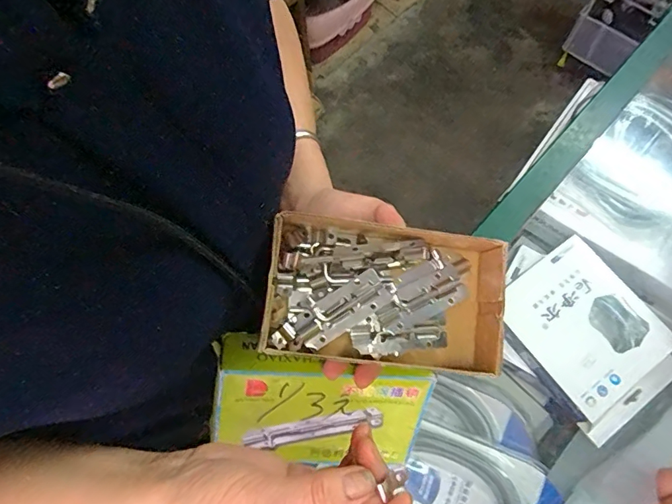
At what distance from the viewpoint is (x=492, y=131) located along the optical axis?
164.0 centimetres

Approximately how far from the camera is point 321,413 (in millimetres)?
356

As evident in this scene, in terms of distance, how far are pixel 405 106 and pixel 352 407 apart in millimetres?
1517

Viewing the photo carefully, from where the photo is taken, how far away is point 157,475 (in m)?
0.246

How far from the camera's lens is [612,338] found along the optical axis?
0.541 m

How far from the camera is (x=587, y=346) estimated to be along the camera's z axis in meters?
0.536

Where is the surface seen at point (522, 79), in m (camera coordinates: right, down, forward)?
(0.689, -0.638, 1.731)

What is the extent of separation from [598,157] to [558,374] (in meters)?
0.291

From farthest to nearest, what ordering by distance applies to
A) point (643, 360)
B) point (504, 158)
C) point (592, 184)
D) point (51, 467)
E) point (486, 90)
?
1. point (486, 90)
2. point (504, 158)
3. point (592, 184)
4. point (643, 360)
5. point (51, 467)

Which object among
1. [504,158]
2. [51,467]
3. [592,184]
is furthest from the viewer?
[504,158]

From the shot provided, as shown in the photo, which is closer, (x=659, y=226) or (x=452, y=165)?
(x=659, y=226)

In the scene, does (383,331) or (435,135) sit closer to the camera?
(383,331)

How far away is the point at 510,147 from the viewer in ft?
5.180

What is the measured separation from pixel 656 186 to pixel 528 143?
1056 mm

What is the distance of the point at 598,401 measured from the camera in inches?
20.42

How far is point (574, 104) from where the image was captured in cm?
62.9

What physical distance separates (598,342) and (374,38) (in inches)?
61.87

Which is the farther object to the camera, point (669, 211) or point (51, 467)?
point (669, 211)

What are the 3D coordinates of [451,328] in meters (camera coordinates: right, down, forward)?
(0.082, 0.055, 0.334)

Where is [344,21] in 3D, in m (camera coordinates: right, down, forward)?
(0.030, -0.823, 1.670)

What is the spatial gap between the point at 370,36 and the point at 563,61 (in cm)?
71.8

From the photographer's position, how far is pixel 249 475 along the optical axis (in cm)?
22.7

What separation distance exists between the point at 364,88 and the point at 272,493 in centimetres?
169.1
